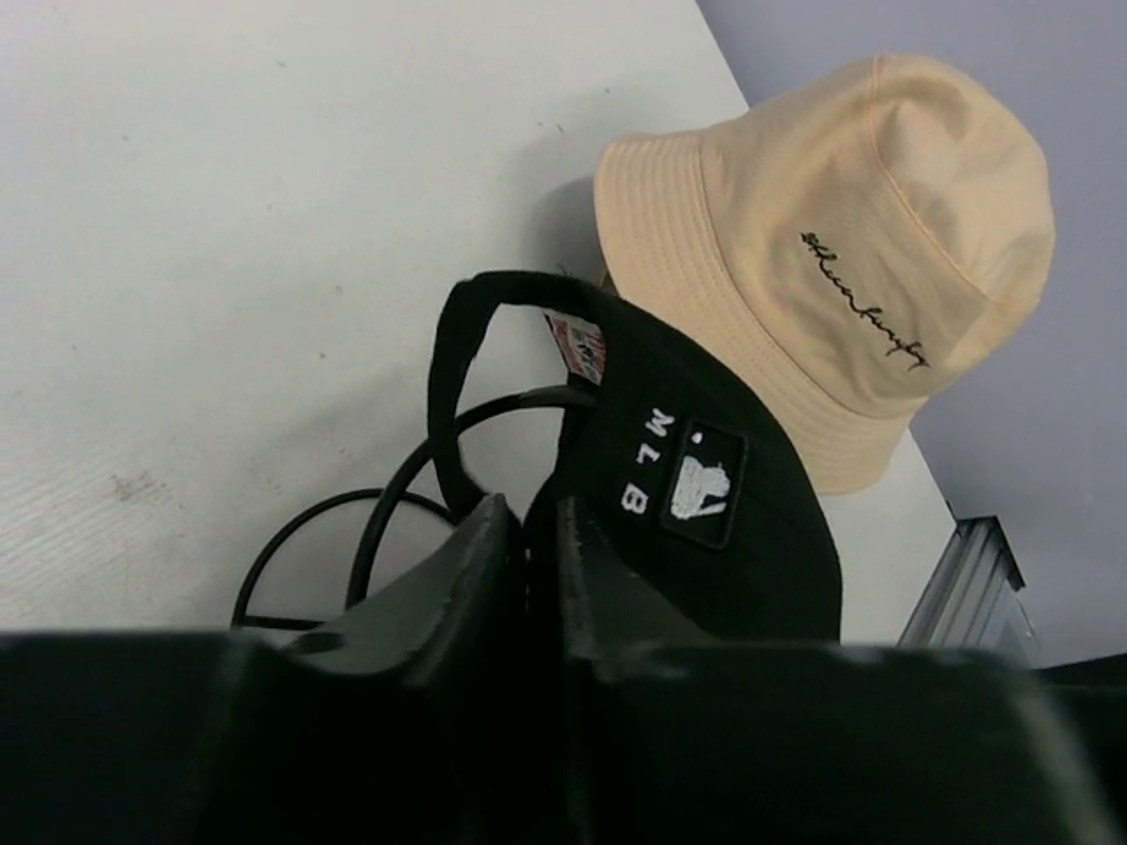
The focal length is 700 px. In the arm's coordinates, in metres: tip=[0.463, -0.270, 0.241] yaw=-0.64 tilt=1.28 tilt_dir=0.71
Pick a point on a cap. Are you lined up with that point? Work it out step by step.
Cap: at (687, 470)
Spot straight below the gripper: (271, 584)
Offset right in the picture ≈ 0.029 m
Offset up in the picture ≈ 0.009 m
Picture right, in the arm's axes = (cos(yaw), sin(yaw)) = (cos(-0.64), sin(-0.64)) = (0.802, -0.597)
Picture up, in the arm's axes = (-sin(yaw), cos(yaw)) = (0.597, 0.802)
Move = offset right · picture right + offset up · picture up = 0.029 · (0.802, -0.597) + 0.009 · (0.597, 0.802) = (0.029, -0.010) m
Goal = tip + move = (0.463, -0.270) + (0.029, -0.010) = (0.492, -0.280) m
Distance to move = √(0.029² + (-0.010)²) = 0.031 m
Lined up (within 0.02 m)? 0.031 ≥ 0.02, so no
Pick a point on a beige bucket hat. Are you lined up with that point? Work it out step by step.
Beige bucket hat: at (847, 238)
Spot straight below the gripper: (271, 584)
Offset right in the picture ≈ 0.195 m
Offset up in the picture ≈ 0.162 m
Picture right, in the arm's axes = (cos(yaw), sin(yaw)) = (cos(-0.64), sin(-0.64)) = (0.802, -0.597)
Picture up, in the arm's axes = (-sin(yaw), cos(yaw)) = (0.597, 0.802)
Move = offset right · picture right + offset up · picture up = 0.195 · (0.802, -0.597) + 0.162 · (0.597, 0.802) = (0.253, 0.014) m
Goal = tip + move = (0.463, -0.270) + (0.253, 0.014) = (0.716, -0.256) m
Distance to move = √(0.253² + 0.014²) = 0.253 m
Lined up (within 0.02 m)? 0.253 ≥ 0.02, so no
